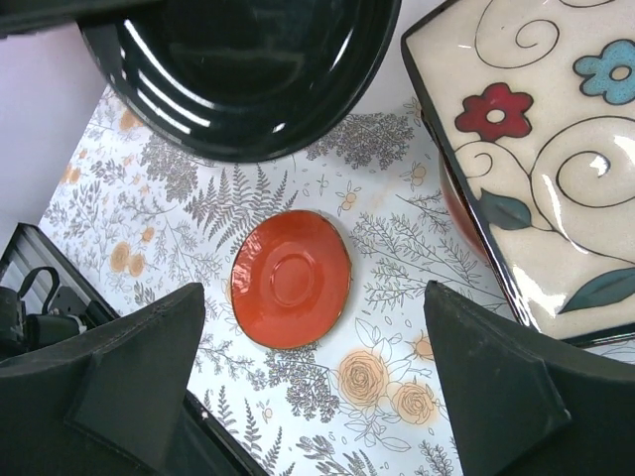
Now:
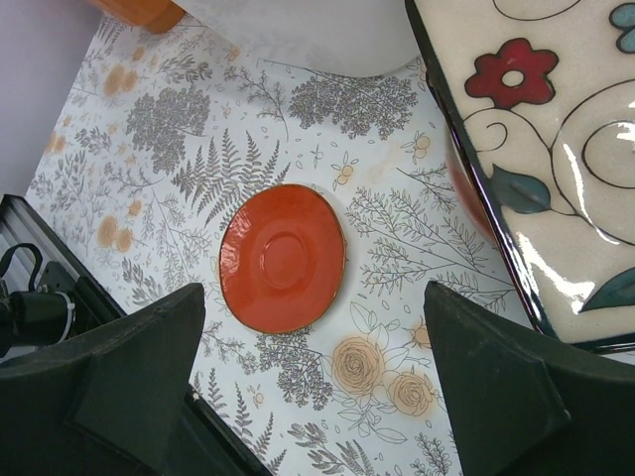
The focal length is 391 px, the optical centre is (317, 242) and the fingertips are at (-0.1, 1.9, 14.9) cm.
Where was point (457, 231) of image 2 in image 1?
[453, 251]
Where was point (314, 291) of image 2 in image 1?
[321, 309]
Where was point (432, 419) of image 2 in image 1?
[434, 427]
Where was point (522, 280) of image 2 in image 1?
[509, 287]
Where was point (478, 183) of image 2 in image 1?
[469, 205]
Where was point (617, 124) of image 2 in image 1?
[584, 154]
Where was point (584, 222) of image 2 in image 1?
[561, 237]
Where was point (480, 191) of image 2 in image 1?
[470, 211]
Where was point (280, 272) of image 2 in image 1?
[288, 291]
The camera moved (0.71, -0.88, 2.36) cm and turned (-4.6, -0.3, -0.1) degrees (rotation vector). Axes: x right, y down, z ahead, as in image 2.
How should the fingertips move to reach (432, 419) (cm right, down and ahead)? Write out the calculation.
Match in image 1: (434, 427)
Lens distortion: small
Without the rotation = (434, 427) rotated by (4.6, 0.3, 0.1) degrees = (432, 390)
Parallax in y = 390 - 419 = -29 px
Pixels from centre = 390 - 242 = 148 px
Depth = (focal length * move down - pixels from centre * move ahead) / parallax = (391 * (-0.88) - 148 * 2.36) / (-29) = (-344.08 - 349.28) / (-29) = -693.36 / (-29) = 23.9 cm
Right of the camera ~ 7.1 cm
Down from the camera ~ 11.0 cm
Offset = (right, down, depth) - fingertips = (7.1, 11.0, 23.9) - (-0.1, 1.9, 14.9) = (7.2, 9.1, 9.0) cm
Would the fingertips close on that exact spot? no
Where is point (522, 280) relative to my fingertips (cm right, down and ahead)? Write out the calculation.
Match in image 1: (509, 287)
Lens distortion: small
Without the rotation = (509, 287) rotated by (4.6, 0.3, 0.1) degrees = (510, 256)
Parallax in y = 256 - 280 = -24 px
Pixels from centre = 256 - 242 = 14 px
Depth = (focal length * move down - pixels from centre * move ahead) / parallax = (391 * (-0.88) - 14 * 2.36) / (-24) = (-344.08 - 33.04) / (-24) = -377.12 / (-24) = 15.7 cm
Right of the camera = (x - centre x) * depth / focal length = (522 - 317) * 15.7 / 391 = 8.2 cm
Down from the camera = (y - centre y) * depth / focal length = (280 - 242) * 15.7 / 391 = 1.5 cm
Offset = (right, down, depth) - fingertips = (8.2, 1.5, 15.7) - (-0.1, 1.9, 14.9) = (8.3, -0.4, 0.8) cm
Would the fingertips close on that exact spot? no
